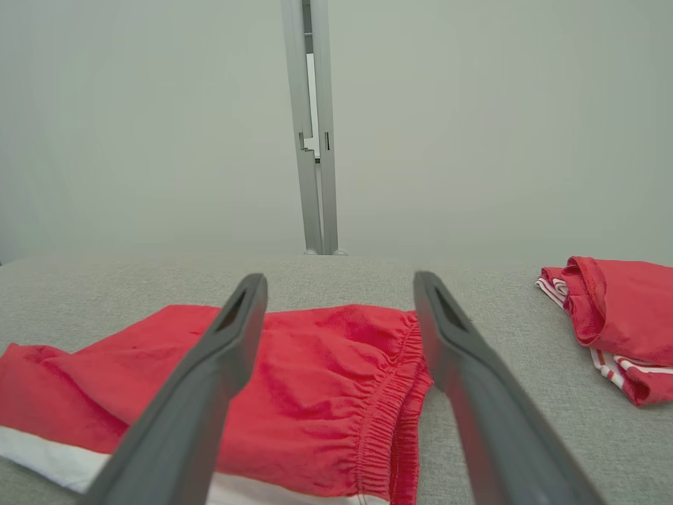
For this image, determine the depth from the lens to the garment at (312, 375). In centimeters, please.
24 cm

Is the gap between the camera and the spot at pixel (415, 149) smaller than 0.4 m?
no

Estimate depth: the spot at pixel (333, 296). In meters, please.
0.41 m

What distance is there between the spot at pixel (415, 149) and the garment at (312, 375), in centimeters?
59 cm

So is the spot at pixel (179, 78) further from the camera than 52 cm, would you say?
yes

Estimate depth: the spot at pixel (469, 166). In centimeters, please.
73 cm

